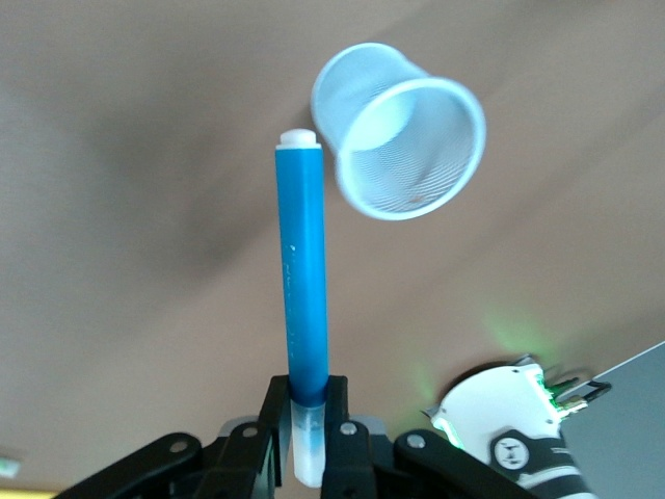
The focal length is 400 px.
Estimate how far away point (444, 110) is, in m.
0.264
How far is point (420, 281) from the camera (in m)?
0.449
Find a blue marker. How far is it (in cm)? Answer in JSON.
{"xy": [298, 155], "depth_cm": 12.7}
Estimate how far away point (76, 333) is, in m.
0.383
